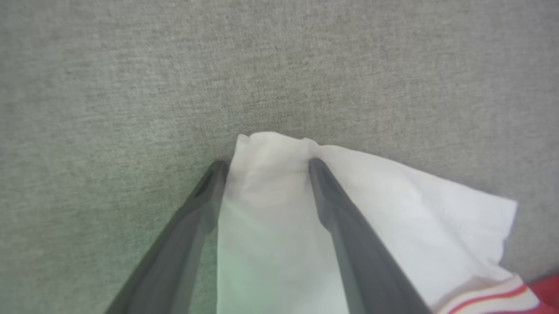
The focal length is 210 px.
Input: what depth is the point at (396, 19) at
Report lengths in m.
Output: 0.094 meters or so.
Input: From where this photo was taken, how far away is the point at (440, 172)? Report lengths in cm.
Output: Depth: 10.3 centimeters.
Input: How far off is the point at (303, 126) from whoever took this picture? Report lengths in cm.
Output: Estimated at 9.6 centimeters.
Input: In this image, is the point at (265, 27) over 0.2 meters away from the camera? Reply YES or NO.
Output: NO
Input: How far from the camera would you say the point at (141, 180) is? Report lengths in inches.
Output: The camera is 3.5 inches from the point at (141, 180).
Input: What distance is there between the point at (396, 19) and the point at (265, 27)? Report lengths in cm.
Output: It's about 5.9 centimeters.
